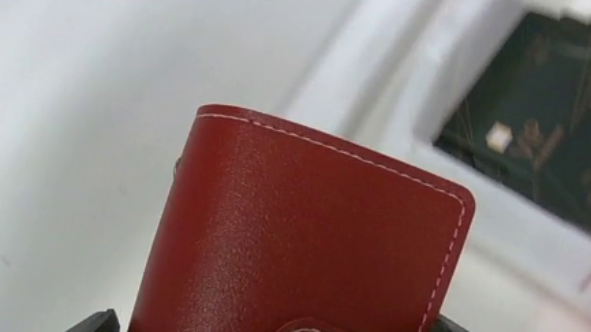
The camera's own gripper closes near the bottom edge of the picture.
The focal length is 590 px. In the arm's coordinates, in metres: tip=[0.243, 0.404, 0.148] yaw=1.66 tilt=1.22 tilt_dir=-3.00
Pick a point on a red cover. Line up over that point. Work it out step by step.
Red cover: at (305, 254)
Going straight down, the gripper lands at: (265, 322)
Gap right in the picture: about 0.013 m
Gap up in the picture: about 0.009 m
Picture right, in the arm's axes = (cos(yaw), sin(yaw)) = (cos(1.66), sin(1.66)) = (-0.089, 0.996)
Picture up, in the arm's axes = (-sin(yaw), cos(yaw)) = (-0.996, -0.089)
Move = gap right * picture right + gap up * picture up = 0.013 * (-0.089, 0.996) + 0.009 * (-0.996, -0.089) = (-0.010, 0.012) m
Target = tip + move = (0.243, 0.404) + (-0.010, 0.012) = (0.233, 0.416) m
Distance to move = sqrt((-0.010)^2 + 0.012^2) = 0.016 m
Lined up to begin with (within 0.02 m)? 0.016 < 0.02, so yes
